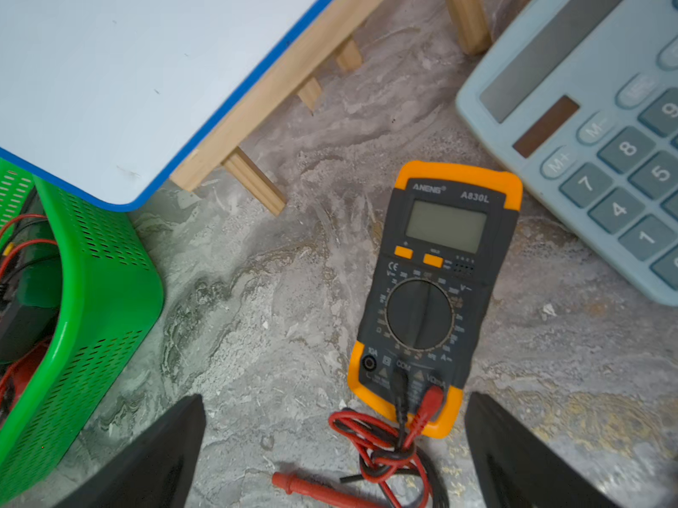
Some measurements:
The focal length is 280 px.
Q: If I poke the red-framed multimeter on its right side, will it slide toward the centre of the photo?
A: yes
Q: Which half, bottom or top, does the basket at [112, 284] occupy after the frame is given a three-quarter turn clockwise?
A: bottom
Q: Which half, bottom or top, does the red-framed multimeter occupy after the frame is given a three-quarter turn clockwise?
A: top
